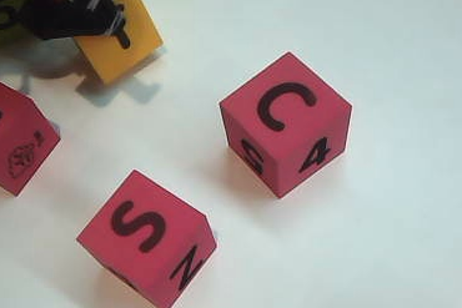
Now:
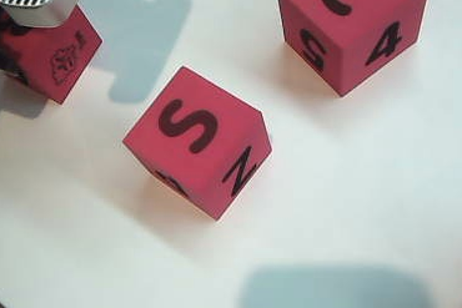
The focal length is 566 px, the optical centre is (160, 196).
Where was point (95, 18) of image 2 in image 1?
[54, 118]
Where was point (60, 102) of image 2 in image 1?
[16, 194]
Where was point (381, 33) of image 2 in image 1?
[311, 146]
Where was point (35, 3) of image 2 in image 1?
moved
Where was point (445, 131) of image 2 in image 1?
[370, 233]
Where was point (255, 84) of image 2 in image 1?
[201, 183]
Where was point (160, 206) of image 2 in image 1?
[111, 298]
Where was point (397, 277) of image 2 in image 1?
out of view
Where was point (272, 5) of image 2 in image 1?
[217, 112]
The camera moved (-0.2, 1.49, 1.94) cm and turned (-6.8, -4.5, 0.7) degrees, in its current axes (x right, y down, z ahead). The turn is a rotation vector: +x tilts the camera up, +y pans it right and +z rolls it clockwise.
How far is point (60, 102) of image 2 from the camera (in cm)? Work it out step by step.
In image 1: (16, 194)
Lens distortion: small
With the camera's turn undone = (16, 194) rotated by (6.8, 4.5, -0.7) degrees = (61, 129)
Shift in y = 129 - 102 = 27 px
Pixels from centre = 129 - 196 = -67 px
Depth = (focal length * move down - pixels from centre * move ahead) / shift = (566 * 1.49 - (-67) * 1.94) / 27 = (843.34 - (-129.98)) / 27 = 973.32 / 27 = 36.0 cm
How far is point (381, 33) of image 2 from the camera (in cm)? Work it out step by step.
In image 1: (311, 146)
Lens distortion: small
With the camera's turn undone = (311, 146) rotated by (6.8, 4.5, -0.7) degrees = (362, 73)
Shift in y = 73 - 33 = 40 px
Pixels from centre = 73 - 196 = -123 px
Depth = (focal length * move down - pixels from centre * move ahead) / shift = (566 * 1.49 - (-123) * 1.94) / 40 = (843.34 - (-238.62)) / 40 = 1081.96 / 40 = 27.0 cm
